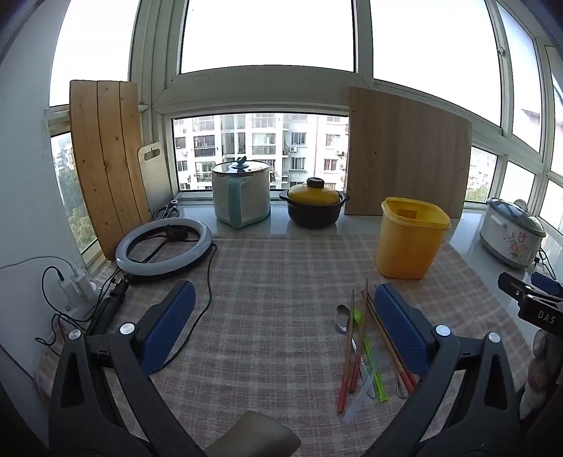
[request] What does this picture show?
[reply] Dark gripper jaws reach over a checked cloth where chopsticks and other utensils lie near a yellow bin, with pots, wooden boards and a ring-shaped device set around them by large windows.
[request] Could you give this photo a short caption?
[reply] A robot gripper faces a windowside counter with chopsticks, utensils and cookware on a checked cloth.
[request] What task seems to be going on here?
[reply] It looks like the robot may be about to pick up or sort the utensils, perhaps into the yellow bin, though nothing is being held yet.
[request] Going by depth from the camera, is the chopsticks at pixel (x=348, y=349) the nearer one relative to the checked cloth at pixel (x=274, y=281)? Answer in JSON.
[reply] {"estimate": true}
